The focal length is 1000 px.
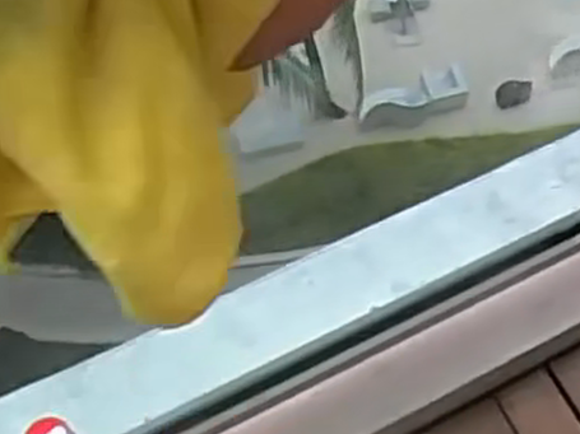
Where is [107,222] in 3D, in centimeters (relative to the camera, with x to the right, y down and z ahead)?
(-6.1, 0.2, 33.6)

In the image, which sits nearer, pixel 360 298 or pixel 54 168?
pixel 54 168

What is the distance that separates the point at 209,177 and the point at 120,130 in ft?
0.132

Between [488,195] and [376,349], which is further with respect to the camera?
[488,195]

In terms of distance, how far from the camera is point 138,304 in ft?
1.156

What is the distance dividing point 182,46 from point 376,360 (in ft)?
2.560

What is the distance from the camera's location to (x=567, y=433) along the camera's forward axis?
1.211 meters

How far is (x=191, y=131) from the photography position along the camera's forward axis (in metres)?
0.361

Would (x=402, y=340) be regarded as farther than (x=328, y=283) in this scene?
No

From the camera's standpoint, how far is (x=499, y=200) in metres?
1.392

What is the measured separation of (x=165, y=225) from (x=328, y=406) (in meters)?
0.774

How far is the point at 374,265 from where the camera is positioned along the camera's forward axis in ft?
4.385

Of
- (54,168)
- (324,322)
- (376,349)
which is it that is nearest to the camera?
(54,168)

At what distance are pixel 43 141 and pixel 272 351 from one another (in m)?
0.997

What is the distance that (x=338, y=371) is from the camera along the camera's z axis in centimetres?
107.8

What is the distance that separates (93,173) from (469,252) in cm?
105.7

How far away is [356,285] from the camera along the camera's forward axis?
4.350ft

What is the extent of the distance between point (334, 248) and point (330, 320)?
9.4cm

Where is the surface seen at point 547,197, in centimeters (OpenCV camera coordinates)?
(36.0, -2.6, 138.5)

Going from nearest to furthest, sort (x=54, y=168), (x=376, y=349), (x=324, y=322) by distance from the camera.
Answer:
1. (x=54, y=168)
2. (x=376, y=349)
3. (x=324, y=322)

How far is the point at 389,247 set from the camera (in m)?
1.343

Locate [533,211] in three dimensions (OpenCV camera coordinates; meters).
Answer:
(0.339, -0.007, 1.382)

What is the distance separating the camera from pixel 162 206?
1.146ft
